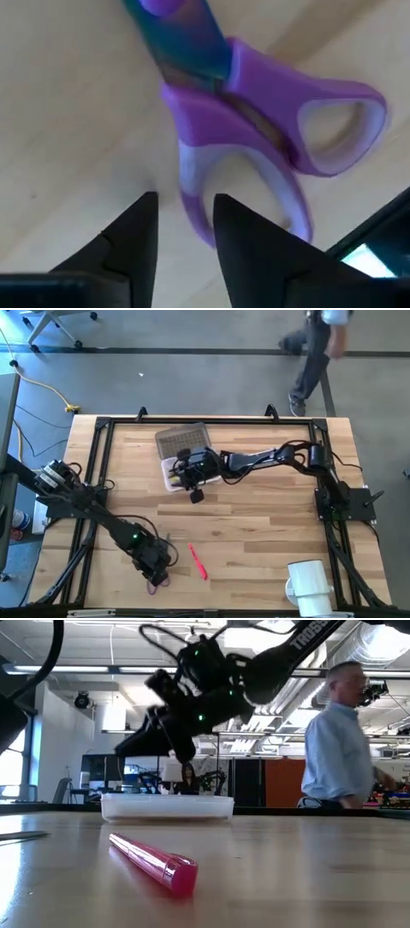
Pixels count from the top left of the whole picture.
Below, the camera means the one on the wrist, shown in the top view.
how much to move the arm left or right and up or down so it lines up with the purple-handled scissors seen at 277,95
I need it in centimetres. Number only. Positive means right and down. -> (+2.2, -3.9)
